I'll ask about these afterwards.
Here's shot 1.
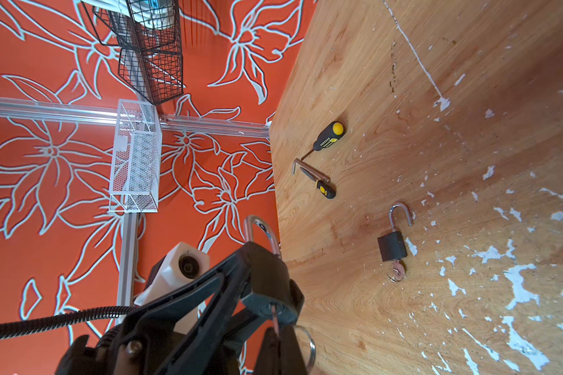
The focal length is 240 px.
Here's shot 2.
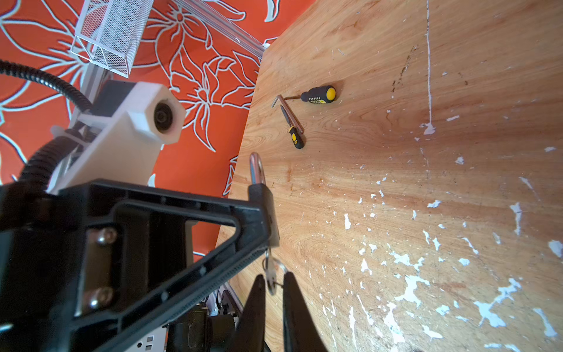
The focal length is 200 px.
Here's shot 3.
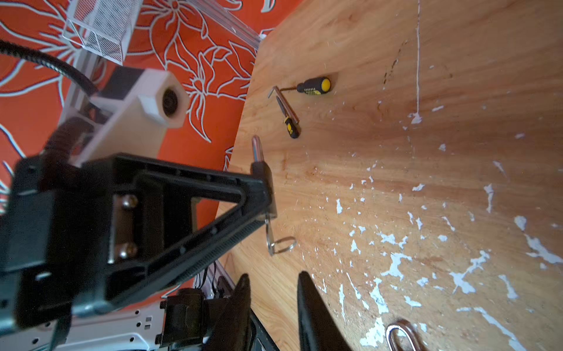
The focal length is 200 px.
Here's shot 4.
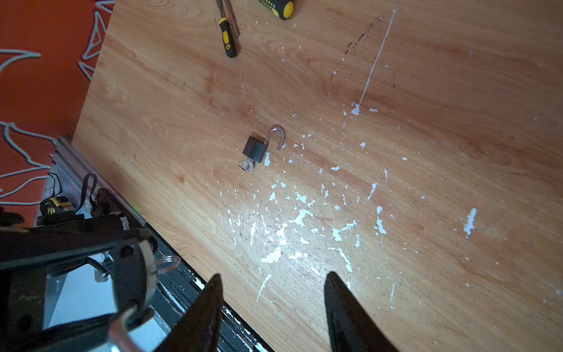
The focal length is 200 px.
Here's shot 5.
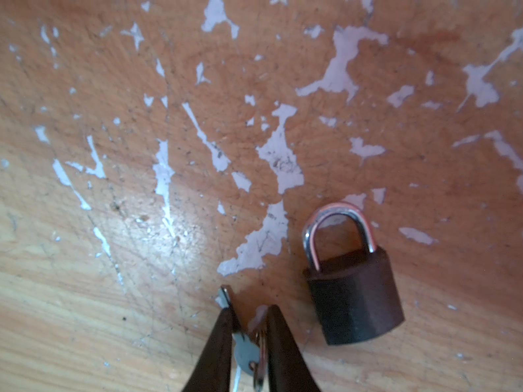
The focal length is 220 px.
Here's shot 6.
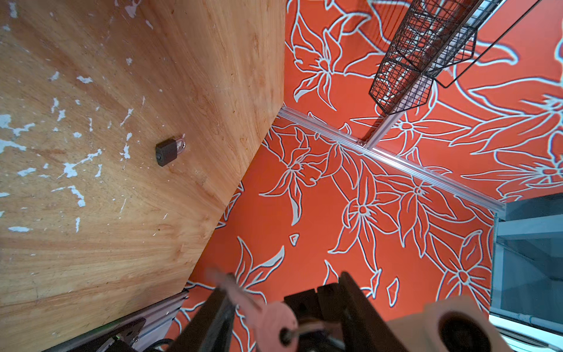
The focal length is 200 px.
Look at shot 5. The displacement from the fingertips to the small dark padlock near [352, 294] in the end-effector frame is 39 millimeters right, 18 millimeters up and 4 millimeters back.
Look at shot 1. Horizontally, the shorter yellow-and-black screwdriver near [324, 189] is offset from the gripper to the right.
